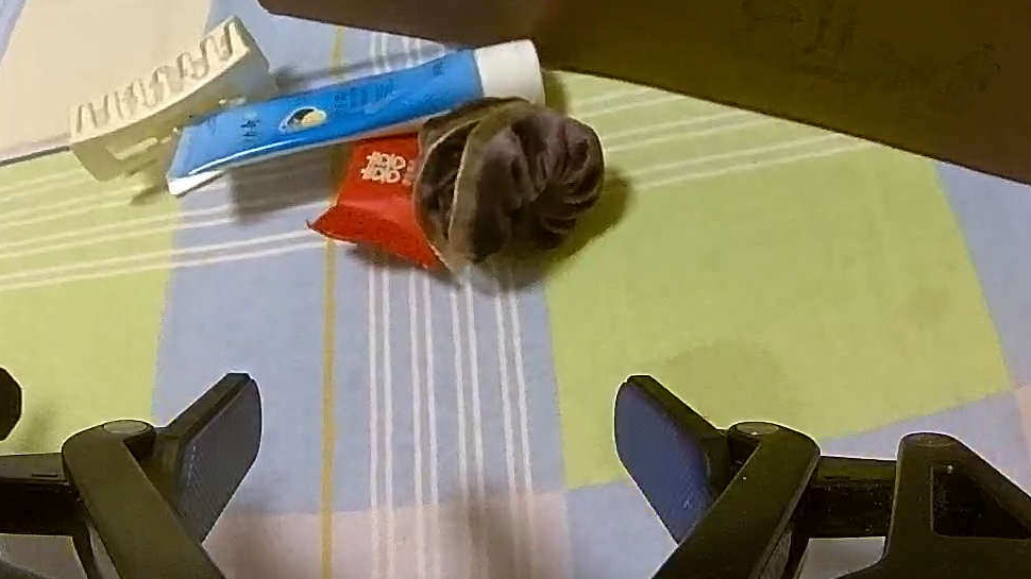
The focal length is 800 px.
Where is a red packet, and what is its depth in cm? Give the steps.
Position in the image: (376, 197)
Edge pixels: (374, 250), (410, 134)
Span in the image = sqrt((410 - 374)**2 + (250 - 134)**2) = 121 px
Real span ~ 4.5 cm
Distance from the camera = focal length * real span / span in the image = 800 * 4.5 / 121 = 29.8 cm
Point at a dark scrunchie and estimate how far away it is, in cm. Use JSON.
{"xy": [508, 197], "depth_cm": 24.5}
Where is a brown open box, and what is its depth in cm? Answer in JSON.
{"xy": [653, 6], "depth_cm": 25.6}
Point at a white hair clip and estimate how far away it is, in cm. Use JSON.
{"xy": [164, 101], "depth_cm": 30.7}
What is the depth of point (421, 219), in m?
0.262
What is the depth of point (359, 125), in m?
0.291
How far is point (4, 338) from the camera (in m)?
0.316
